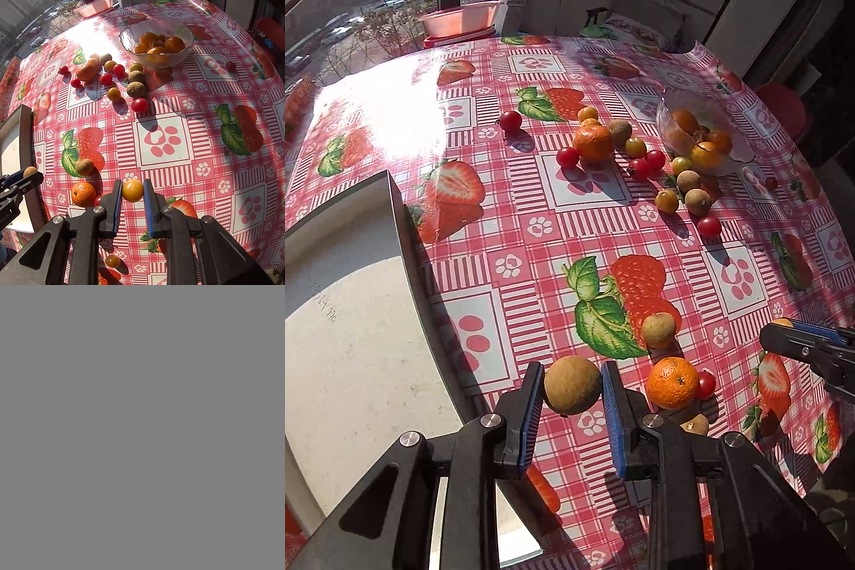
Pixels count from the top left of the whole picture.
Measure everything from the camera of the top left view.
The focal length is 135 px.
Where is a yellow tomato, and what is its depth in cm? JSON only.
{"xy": [132, 190], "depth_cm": 11.3}
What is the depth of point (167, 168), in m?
0.172
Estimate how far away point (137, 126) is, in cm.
19.1
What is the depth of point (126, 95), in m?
0.204
